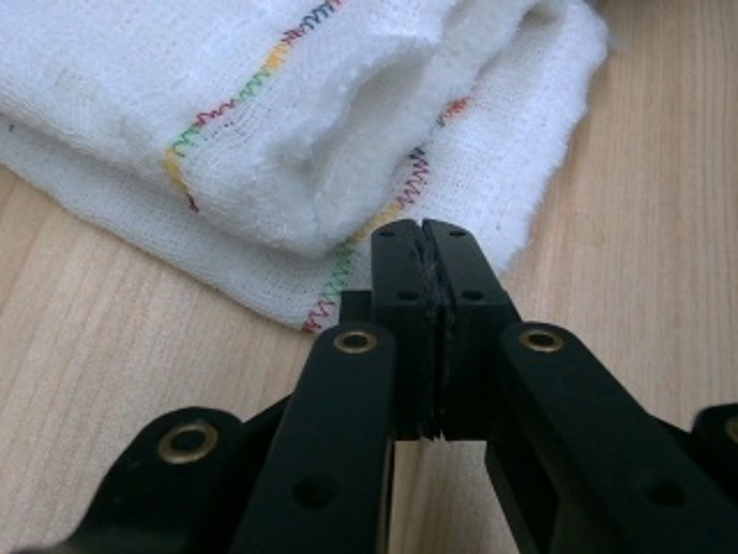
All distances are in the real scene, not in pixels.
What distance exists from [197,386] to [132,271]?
32 mm

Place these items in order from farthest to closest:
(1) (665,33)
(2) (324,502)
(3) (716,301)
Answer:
(1) (665,33)
(3) (716,301)
(2) (324,502)

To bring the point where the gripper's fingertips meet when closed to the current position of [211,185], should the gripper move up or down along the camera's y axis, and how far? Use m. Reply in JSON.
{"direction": "up", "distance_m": 0.020}

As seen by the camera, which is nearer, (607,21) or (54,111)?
(54,111)

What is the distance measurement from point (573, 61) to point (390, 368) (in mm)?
101

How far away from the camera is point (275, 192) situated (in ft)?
0.331

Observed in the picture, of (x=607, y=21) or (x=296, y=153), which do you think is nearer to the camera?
(x=296, y=153)

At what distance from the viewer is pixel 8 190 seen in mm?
124

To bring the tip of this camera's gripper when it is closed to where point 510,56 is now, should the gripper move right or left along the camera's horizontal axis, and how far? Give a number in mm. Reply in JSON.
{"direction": "right", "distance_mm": 22}

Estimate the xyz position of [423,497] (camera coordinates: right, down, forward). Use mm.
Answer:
(11, 44, 100)

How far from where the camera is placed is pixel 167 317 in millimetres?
113

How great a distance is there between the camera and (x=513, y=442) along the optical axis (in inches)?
2.88

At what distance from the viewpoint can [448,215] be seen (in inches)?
4.15

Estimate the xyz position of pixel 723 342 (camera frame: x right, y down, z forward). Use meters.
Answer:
(0.083, 0.015, 0.114)

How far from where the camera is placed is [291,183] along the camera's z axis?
0.102m

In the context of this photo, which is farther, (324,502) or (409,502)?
(409,502)

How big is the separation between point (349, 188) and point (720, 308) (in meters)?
0.093

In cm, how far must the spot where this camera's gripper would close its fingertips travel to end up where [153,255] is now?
6.4

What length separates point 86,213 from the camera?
121mm

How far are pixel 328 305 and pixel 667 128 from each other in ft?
0.355

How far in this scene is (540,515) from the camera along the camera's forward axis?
0.065 meters

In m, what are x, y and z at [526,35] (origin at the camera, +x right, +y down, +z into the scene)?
(0.039, -0.060, 0.123)

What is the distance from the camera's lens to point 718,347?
4.45 inches

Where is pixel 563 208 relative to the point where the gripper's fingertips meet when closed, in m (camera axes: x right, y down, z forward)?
(0.037, -0.019, 0.015)

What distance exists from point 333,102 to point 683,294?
94 mm

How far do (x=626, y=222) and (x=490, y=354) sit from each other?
71 mm

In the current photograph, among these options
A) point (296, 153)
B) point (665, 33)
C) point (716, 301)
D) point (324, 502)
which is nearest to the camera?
point (324, 502)
